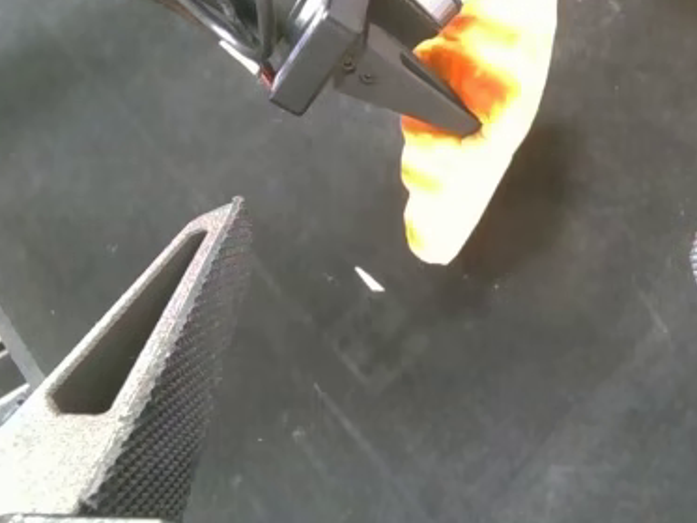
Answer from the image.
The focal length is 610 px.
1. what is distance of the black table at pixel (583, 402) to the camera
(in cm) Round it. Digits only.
29
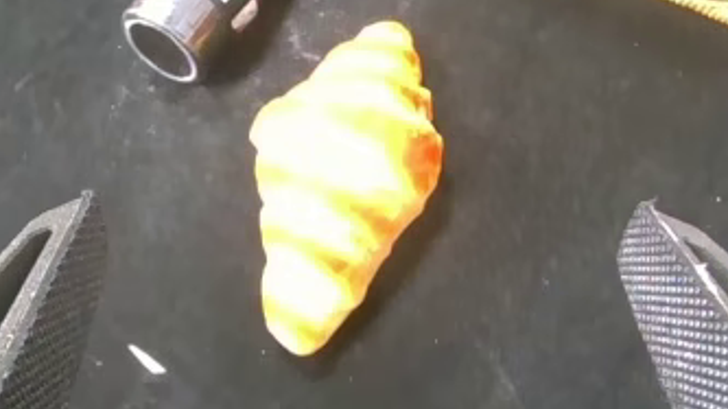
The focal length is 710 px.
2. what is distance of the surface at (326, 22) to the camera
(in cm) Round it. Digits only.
37
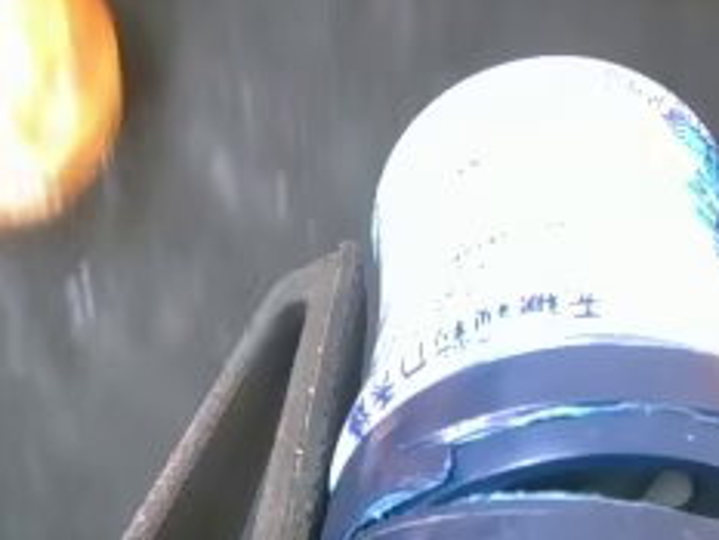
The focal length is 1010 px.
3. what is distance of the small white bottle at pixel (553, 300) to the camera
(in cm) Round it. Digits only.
8
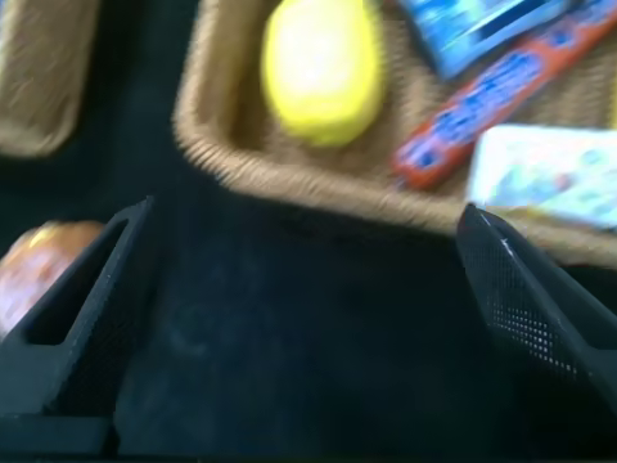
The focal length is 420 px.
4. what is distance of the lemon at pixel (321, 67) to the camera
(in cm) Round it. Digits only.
19
